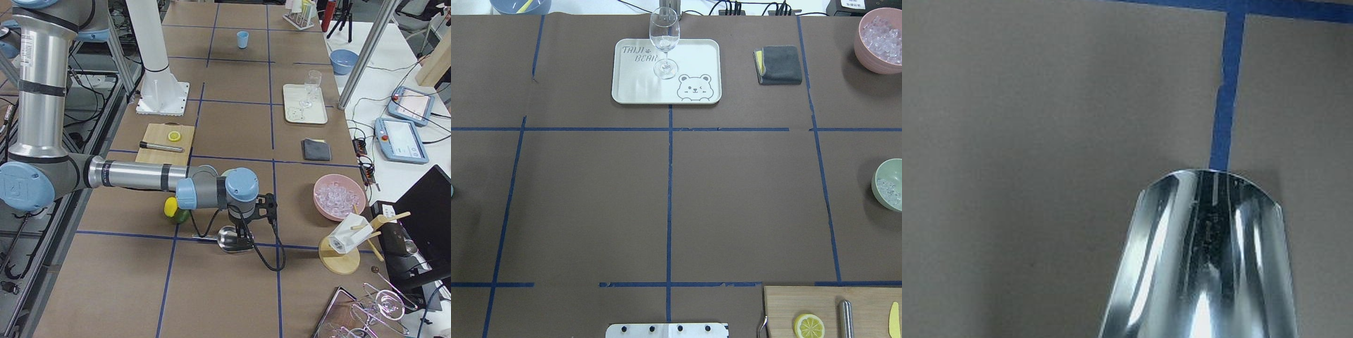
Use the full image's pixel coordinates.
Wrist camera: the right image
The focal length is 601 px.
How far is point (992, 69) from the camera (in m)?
0.329
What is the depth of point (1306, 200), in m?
0.318
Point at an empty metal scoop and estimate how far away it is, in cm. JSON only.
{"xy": [1195, 323], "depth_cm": 28.7}
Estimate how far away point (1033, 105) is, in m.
0.327
